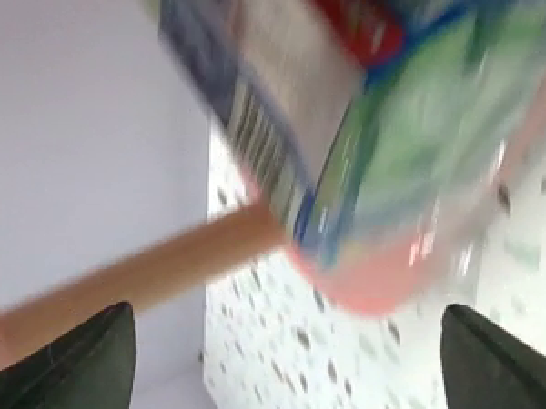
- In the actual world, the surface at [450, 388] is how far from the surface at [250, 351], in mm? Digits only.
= 563
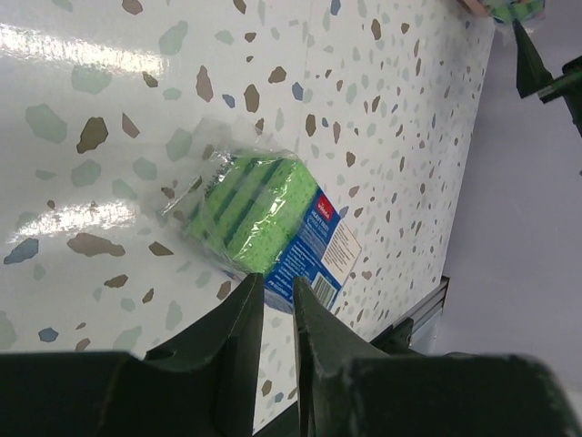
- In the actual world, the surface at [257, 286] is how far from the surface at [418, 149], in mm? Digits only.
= 435
